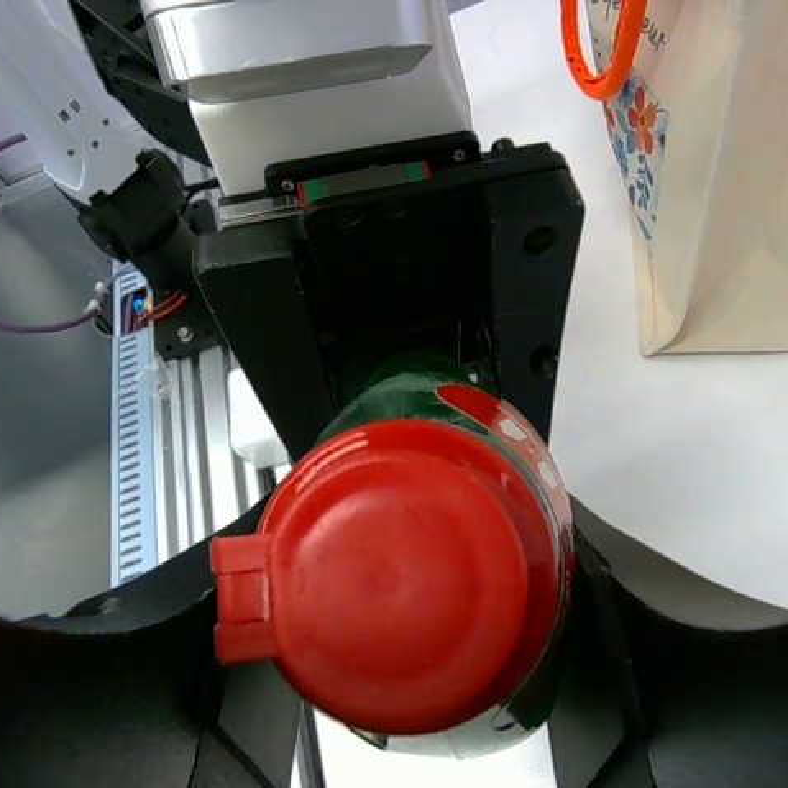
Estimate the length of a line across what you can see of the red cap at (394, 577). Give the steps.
Physical span: about 3.7 cm
Edges: (219, 577), (527, 577)
Apparent span = 527 - 219 = 308 px
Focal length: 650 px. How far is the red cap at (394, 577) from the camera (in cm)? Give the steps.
Depth = focal length * physical span / apparent span = 650 * 3.7 / 308 = 7.8 cm
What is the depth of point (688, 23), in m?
0.326
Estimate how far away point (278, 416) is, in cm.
16.2
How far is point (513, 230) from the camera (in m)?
0.140
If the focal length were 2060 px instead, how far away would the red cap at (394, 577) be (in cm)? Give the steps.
Depth = focal length * physical span / apparent span = 2060 * 3.7 / 308 = 24.7 cm
